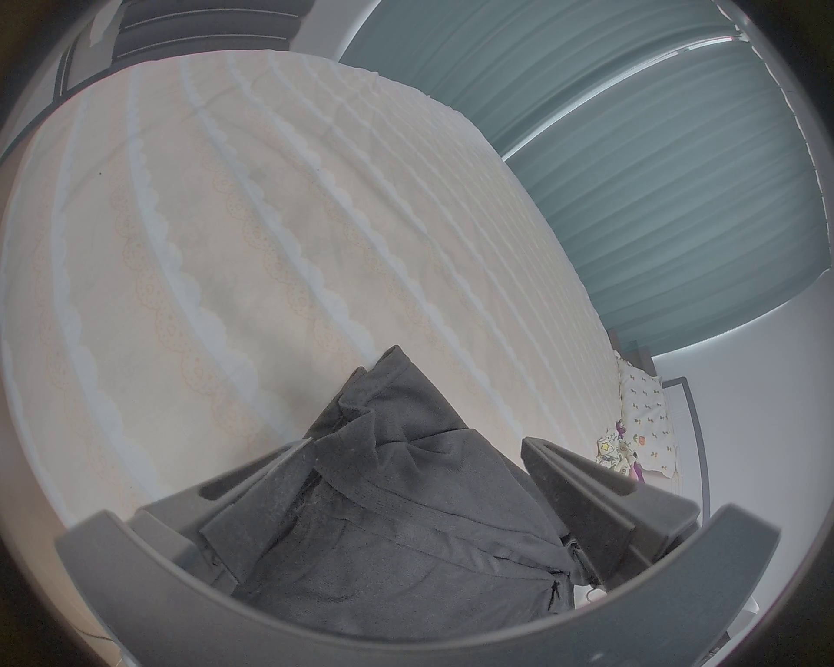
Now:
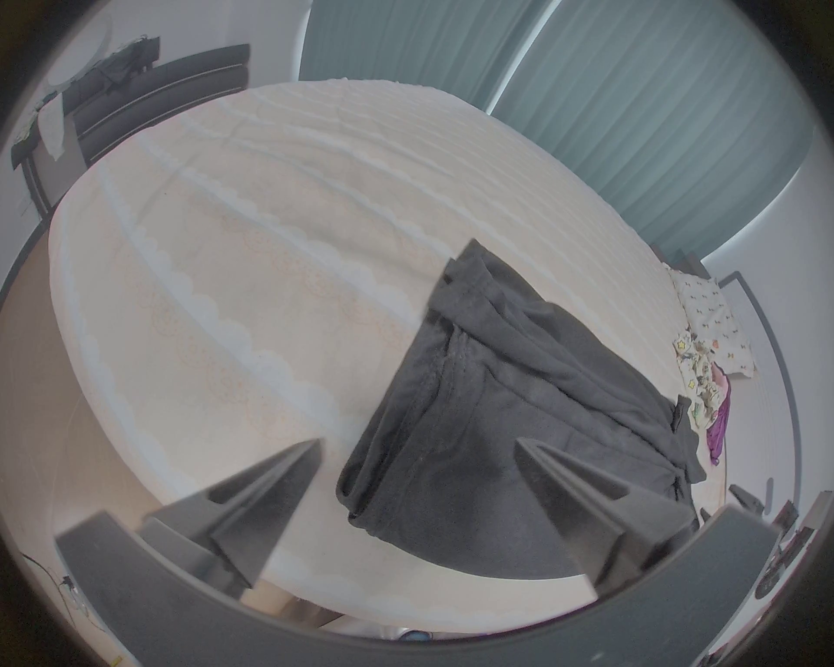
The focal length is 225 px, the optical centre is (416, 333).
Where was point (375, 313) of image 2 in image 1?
[249, 425]
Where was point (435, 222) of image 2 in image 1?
[369, 300]
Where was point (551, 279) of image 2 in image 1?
[483, 385]
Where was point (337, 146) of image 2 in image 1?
[305, 157]
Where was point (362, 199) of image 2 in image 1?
[290, 250]
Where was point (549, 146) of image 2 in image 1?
[547, 210]
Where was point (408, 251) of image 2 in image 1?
[317, 342]
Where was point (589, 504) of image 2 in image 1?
on the gripper
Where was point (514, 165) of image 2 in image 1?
[502, 229]
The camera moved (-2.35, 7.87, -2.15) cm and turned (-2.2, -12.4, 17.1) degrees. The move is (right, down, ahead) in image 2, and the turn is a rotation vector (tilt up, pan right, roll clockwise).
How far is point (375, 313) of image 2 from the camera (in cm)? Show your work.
In image 1: (249, 425)
Lens distortion: too large to triangulate
Estimated depth: about 13.8 cm
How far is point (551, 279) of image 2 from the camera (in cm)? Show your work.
In image 1: (483, 385)
Lens distortion: too large to triangulate
Estimated depth: about 23.0 cm
